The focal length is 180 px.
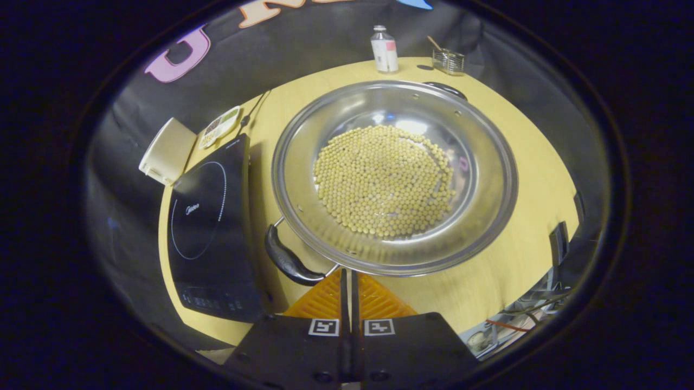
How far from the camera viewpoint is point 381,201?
206 millimetres

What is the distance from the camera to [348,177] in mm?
224

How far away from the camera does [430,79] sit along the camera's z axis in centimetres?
32.0

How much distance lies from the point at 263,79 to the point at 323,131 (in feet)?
1.416

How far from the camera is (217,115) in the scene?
0.395 m

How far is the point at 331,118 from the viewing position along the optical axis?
23.7 centimetres

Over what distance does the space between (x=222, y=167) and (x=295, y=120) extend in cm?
15.3

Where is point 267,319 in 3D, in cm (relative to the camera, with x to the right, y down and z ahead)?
(-4.1, 7.0, 6.0)

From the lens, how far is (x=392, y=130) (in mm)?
235

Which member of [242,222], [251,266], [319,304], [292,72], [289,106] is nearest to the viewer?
[319,304]

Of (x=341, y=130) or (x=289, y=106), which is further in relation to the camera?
(x=289, y=106)

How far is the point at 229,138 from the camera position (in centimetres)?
35.2

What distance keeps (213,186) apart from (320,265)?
0.219 m

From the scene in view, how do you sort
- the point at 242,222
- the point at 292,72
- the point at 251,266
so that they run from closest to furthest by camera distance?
the point at 251,266, the point at 242,222, the point at 292,72

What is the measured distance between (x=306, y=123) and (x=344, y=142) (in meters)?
0.064

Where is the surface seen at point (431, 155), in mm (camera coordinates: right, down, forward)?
(116, -68, 214)

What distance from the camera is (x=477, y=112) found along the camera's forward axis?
15.8cm

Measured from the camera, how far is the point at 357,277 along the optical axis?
0.124 meters

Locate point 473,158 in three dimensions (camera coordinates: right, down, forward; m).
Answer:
(0.170, -0.063, 0.186)

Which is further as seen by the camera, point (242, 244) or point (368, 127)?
point (368, 127)

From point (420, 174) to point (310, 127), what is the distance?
6.59 inches

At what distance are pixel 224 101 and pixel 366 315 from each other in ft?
2.233
